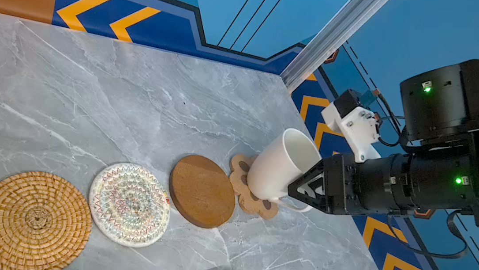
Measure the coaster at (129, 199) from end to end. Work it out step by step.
Actual size ≈ 10.6 cm
Edges: (102, 170), (155, 241)
Size in the image = √((155 - 102)² + (241 - 170)²) = 89 px
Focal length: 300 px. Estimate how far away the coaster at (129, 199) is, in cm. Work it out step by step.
Depth = focal length · actual size / size in the image = 300 · 10.6 / 89 = 35.7 cm
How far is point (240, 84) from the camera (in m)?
0.652
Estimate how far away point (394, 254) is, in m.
0.647
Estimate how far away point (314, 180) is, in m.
0.407
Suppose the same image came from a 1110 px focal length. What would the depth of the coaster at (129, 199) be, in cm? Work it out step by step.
Depth = focal length · actual size / size in the image = 1110 · 10.6 / 89 = 132.2 cm
